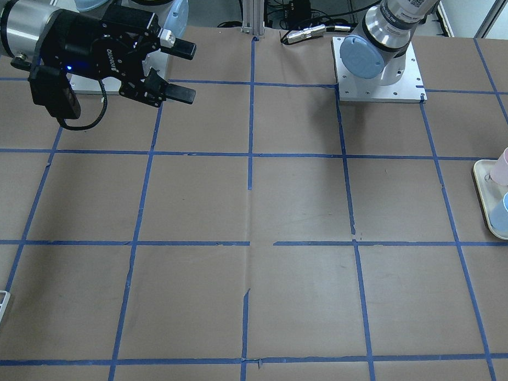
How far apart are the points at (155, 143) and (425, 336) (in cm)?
76.6
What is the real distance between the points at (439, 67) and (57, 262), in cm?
114.2
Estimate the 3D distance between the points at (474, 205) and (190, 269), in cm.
68.4
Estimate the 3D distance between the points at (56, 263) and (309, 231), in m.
0.547
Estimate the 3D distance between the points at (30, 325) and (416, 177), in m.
0.903
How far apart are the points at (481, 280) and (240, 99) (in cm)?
73.8
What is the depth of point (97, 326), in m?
0.750
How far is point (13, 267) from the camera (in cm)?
79.9
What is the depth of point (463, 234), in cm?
88.7
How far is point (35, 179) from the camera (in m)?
0.905
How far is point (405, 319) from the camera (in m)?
0.787
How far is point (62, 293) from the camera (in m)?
0.776
